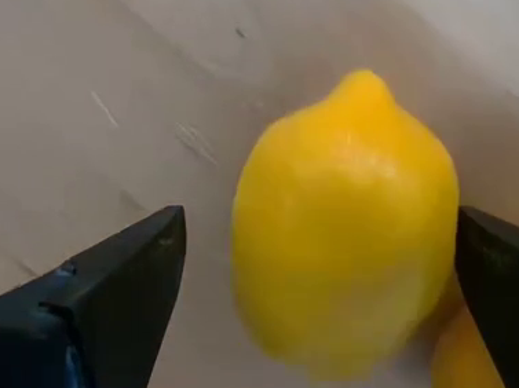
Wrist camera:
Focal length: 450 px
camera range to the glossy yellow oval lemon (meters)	0.090
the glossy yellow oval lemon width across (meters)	0.061
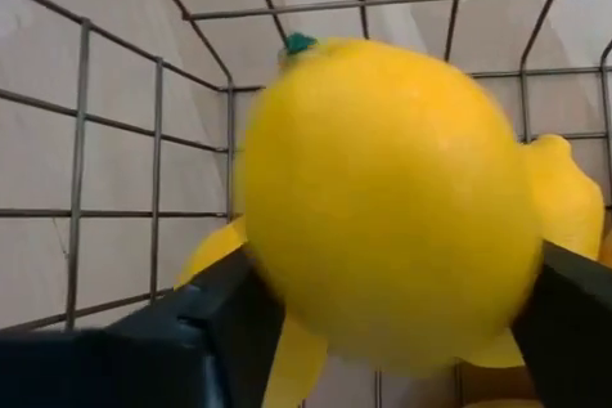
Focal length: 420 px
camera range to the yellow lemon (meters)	0.070
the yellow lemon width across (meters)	0.052
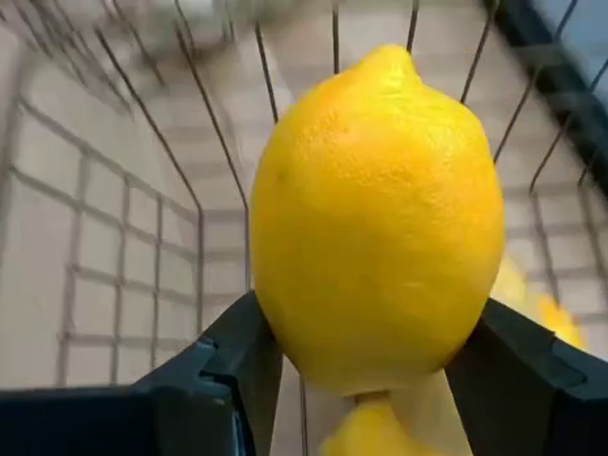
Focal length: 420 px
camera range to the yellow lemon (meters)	0.068
